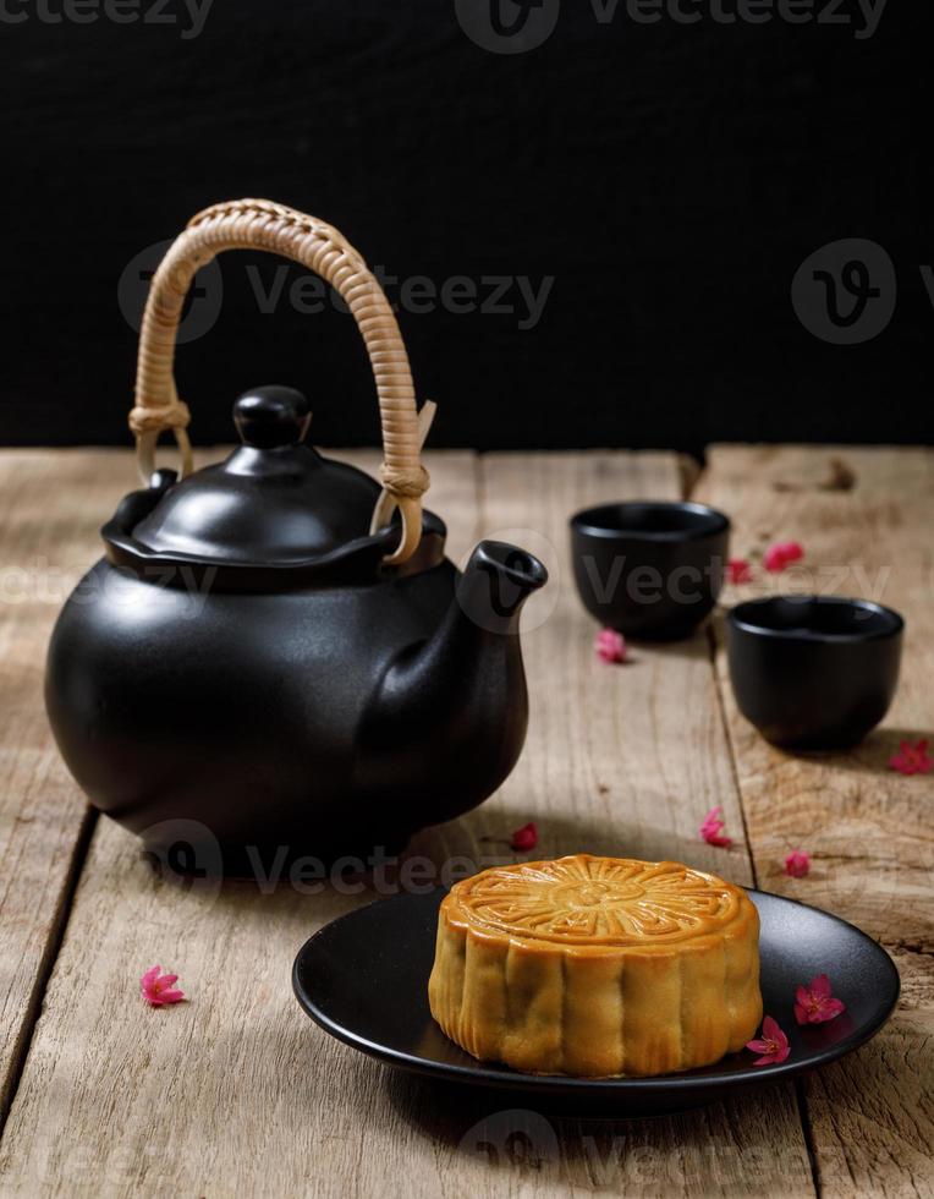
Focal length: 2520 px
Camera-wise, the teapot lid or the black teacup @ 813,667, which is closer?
teapot lid
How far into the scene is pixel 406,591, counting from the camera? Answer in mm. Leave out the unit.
742
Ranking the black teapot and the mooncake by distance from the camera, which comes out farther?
black teapot
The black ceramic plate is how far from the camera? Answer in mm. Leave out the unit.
639
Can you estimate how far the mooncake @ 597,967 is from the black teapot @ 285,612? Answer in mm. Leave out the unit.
166
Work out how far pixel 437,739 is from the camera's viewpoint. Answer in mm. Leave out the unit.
719
